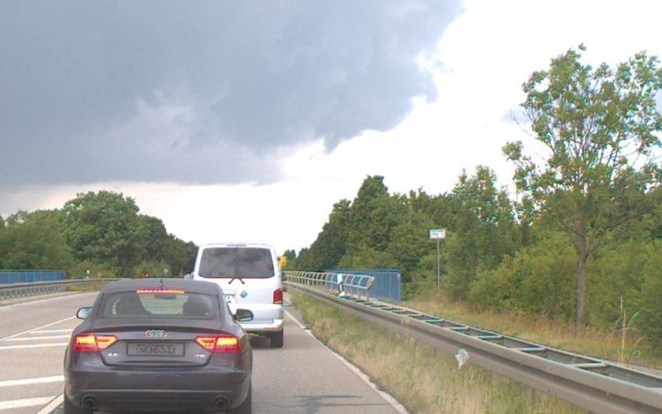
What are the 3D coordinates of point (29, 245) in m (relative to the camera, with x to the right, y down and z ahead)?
(-18.77, 2.23, 73.53)

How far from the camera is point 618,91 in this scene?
29408 millimetres

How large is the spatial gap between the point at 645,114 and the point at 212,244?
1037 cm

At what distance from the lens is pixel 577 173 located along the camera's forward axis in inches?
1122

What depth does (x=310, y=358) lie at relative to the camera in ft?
66.2

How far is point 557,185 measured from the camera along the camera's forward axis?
27.0m

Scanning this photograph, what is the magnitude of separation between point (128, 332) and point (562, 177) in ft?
59.6

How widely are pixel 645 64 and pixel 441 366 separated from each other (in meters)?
13.6

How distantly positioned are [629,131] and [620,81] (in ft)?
3.51

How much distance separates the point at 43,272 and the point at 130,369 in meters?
59.0

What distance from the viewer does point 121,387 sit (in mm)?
10597

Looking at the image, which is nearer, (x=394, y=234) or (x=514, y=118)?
(x=514, y=118)

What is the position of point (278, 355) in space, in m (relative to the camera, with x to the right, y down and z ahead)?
(-0.93, 2.50, 21.12)

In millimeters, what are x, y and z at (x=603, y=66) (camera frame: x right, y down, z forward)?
(6202, -3035, 27868)

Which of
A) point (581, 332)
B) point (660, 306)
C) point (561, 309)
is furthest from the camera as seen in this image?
point (561, 309)

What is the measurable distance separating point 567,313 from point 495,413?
66.0 ft

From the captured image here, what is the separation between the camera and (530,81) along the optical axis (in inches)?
1123

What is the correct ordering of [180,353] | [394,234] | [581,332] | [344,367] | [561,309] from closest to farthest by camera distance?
[180,353], [344,367], [581,332], [561,309], [394,234]

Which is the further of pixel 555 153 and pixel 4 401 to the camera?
pixel 555 153

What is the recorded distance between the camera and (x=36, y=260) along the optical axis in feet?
241

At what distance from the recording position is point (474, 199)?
137 feet

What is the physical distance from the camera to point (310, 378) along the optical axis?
16.6m
